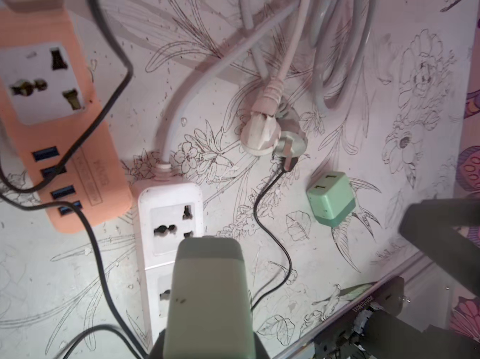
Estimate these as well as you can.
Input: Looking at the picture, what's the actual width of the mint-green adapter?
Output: approximately 4.8 centimeters
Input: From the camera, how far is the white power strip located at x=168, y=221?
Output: approximately 17.5 centimeters
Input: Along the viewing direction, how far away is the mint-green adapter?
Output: approximately 25.7 centimeters
